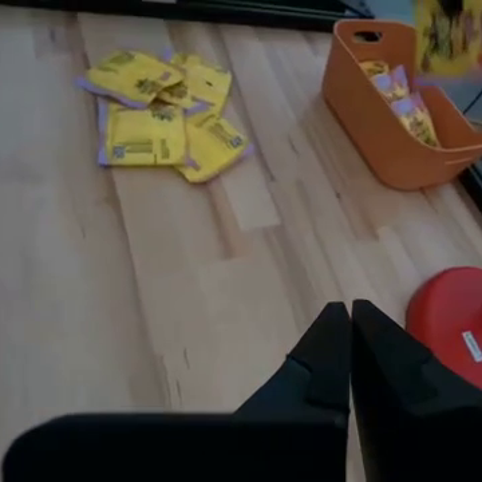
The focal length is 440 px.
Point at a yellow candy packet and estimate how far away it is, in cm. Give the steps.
Position in the image: (145, 141)
Endpoints: (101, 132), (184, 132)
Span in pixels = 184 - 101 = 83 px
True span: about 7.3 cm
Distance = focal length * true span / span in pixels = 440 * 7.3 / 83 = 38.7 cm
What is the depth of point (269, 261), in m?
0.376
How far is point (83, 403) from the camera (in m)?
0.272
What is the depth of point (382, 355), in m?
0.074
